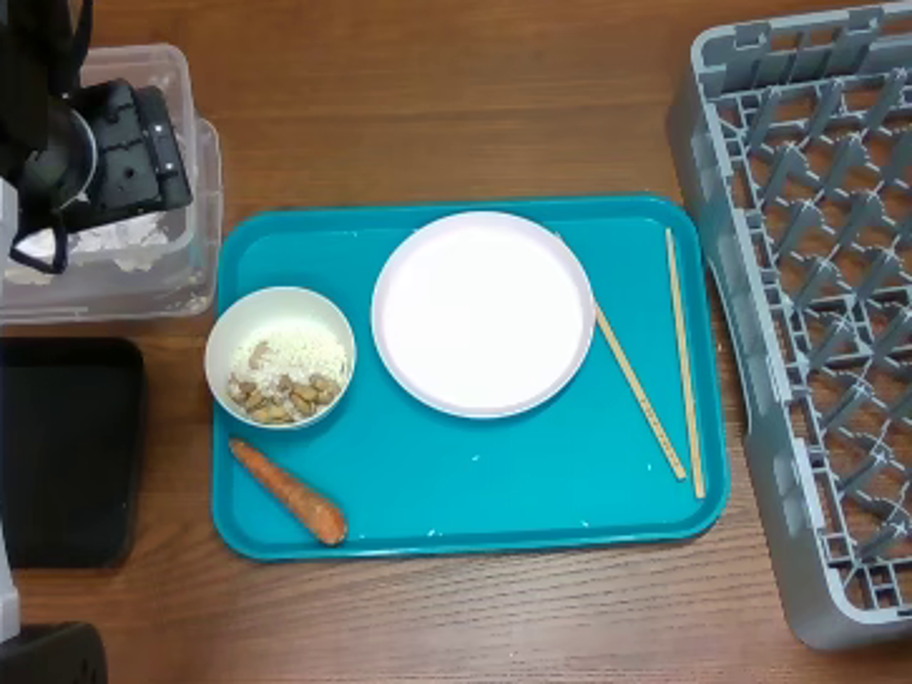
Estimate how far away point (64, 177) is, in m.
0.55
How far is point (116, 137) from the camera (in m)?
0.60
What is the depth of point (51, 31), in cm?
51.6
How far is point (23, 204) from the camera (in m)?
0.56
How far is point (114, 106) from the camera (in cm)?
60.1
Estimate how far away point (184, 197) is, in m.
0.62
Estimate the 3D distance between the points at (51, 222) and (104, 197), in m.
0.03
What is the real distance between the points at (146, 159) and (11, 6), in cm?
13.2
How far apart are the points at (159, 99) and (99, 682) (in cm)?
31.1
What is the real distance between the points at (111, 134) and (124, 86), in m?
0.03
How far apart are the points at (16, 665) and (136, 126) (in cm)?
29.9
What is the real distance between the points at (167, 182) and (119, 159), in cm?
3.0
